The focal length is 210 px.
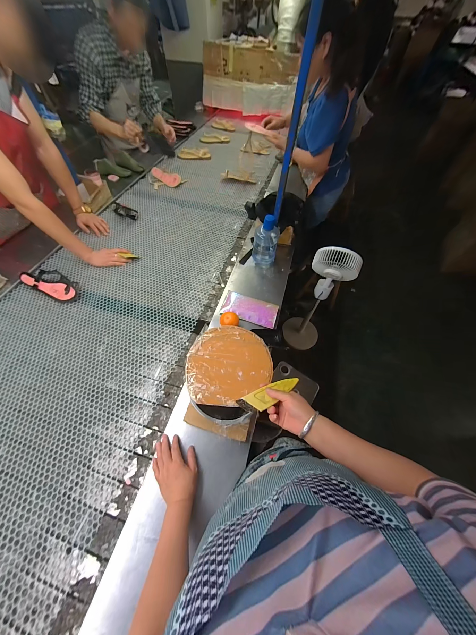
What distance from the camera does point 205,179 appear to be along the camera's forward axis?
1398 millimetres

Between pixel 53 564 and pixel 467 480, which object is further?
pixel 467 480

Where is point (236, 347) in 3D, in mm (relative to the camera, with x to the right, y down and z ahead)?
(-4, 90, 632)

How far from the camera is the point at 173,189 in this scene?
1.32 meters

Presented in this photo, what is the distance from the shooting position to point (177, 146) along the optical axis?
1.60m

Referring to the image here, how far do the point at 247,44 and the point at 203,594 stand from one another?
9.409 ft

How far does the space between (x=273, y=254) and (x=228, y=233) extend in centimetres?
30.0

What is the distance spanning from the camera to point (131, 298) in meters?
0.86

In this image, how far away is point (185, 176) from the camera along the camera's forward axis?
140.5 centimetres

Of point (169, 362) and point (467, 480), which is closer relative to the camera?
point (169, 362)

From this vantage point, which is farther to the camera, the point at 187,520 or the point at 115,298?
the point at 115,298

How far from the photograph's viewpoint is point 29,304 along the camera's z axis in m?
0.83

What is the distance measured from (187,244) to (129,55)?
1143mm

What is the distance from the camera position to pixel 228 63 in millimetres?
1722

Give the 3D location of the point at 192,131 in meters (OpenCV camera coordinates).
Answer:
(-0.378, -1.529, 1.740)

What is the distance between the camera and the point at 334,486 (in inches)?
9.26

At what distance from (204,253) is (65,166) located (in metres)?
0.72

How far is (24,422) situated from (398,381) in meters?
2.04

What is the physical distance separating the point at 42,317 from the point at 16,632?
79.0cm

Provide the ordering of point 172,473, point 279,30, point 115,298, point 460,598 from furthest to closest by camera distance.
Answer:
point 279,30, point 115,298, point 172,473, point 460,598

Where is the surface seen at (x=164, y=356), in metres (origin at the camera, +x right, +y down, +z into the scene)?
(-0.255, 0.136, 0.731)

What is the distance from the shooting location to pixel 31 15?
0.71m

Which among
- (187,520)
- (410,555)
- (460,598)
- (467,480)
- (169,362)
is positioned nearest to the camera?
(460,598)
